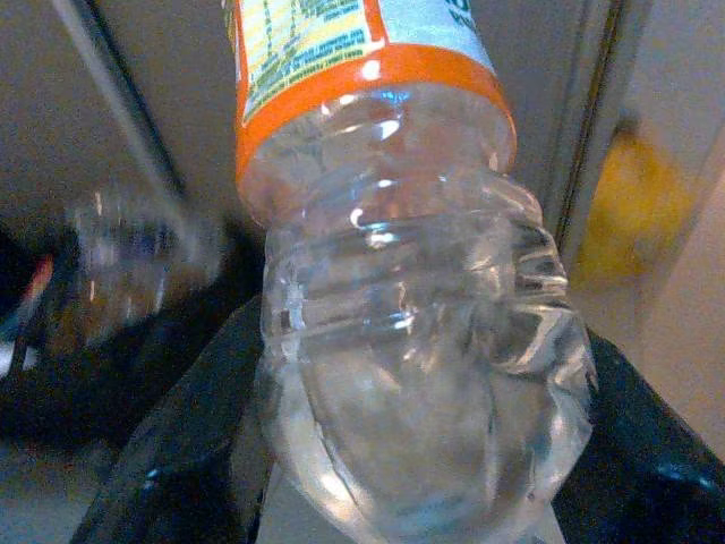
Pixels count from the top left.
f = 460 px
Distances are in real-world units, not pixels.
From the spot at 547,177 to the spot at 637,161 it is 44.7 centimetres.
In the depth comparison of the spot at 282,122 and the spot at 68,51, the closer one is the spot at 282,122.
Between the spot at 68,51 and the spot at 282,122, the distance is 71.6 centimetres.
The spot at 185,236 lies at roughly 69.8 centimetres from the camera.
